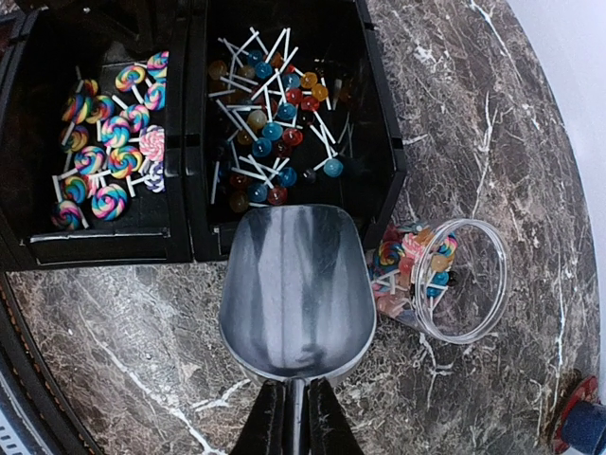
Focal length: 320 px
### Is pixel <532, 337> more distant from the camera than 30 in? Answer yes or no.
no

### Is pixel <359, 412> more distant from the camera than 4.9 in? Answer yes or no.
yes

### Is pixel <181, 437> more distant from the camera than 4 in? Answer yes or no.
yes

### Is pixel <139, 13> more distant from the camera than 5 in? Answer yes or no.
yes

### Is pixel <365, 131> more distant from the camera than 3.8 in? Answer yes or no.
yes

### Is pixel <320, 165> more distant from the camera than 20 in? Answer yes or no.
no

